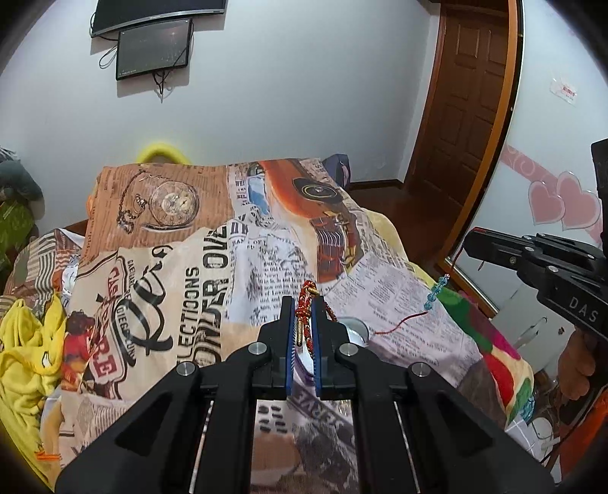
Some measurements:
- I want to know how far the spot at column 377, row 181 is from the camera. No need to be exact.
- Approx. 2.09 meters
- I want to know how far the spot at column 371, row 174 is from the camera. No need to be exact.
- Approx. 2.00 meters
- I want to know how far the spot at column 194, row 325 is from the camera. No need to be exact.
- Approx. 0.27 meters
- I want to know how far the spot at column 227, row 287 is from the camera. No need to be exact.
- Approx. 0.32 meters
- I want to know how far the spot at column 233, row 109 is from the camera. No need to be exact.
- Approx. 1.13 meters
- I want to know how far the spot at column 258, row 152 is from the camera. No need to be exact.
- Approx. 1.38 meters
